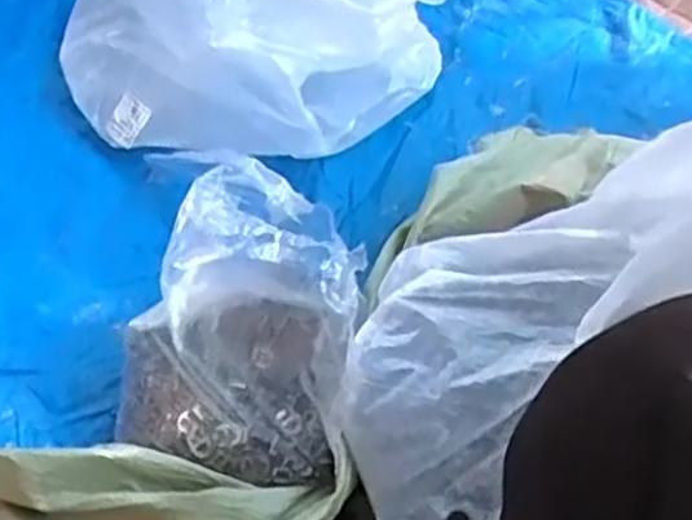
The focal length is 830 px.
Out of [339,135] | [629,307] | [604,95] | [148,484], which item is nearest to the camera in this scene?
[629,307]

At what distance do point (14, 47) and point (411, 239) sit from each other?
565 millimetres

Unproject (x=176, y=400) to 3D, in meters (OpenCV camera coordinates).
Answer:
(-0.133, 0.110, 0.646)

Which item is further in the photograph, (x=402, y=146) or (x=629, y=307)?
(x=402, y=146)

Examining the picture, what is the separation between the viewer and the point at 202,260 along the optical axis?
26.49 inches

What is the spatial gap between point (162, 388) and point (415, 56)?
435 mm

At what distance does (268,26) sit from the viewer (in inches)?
31.90

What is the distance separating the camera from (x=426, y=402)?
58.9 centimetres

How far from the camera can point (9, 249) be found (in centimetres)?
81.9

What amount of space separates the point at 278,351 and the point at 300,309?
40mm

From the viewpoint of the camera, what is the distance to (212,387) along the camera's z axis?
2.072 feet

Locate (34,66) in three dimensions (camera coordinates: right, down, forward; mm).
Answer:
(-368, -228, 954)

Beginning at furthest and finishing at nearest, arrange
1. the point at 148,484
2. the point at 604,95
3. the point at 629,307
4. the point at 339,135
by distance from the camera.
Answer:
the point at 604,95 → the point at 339,135 → the point at 148,484 → the point at 629,307

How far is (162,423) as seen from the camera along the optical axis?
634 millimetres

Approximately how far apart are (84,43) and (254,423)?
471mm

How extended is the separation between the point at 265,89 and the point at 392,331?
0.318m

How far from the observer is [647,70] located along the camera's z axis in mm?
932

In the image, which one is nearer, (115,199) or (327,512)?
(327,512)

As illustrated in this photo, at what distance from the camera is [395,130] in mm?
894

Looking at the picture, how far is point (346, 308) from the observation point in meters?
0.579

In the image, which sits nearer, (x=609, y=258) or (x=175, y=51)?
(x=609, y=258)

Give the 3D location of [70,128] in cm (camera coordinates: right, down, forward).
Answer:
(-30.6, -14.6, 90.3)

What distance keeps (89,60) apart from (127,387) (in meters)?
0.390
